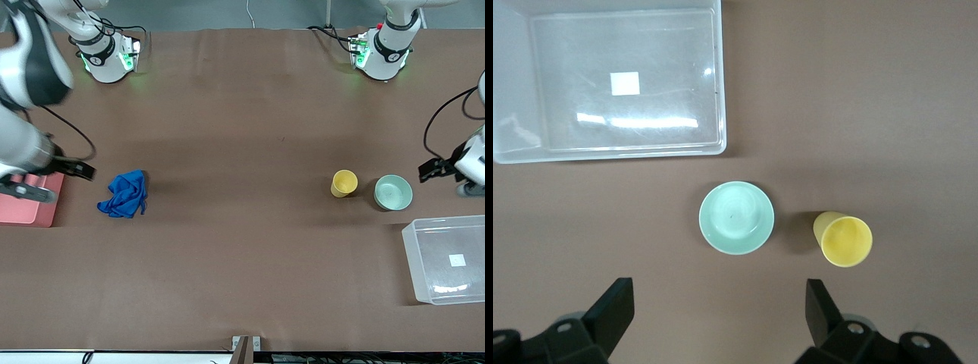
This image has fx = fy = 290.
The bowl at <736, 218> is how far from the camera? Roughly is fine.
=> 20 inches, roughly.
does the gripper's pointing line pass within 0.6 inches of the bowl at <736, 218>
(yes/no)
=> no
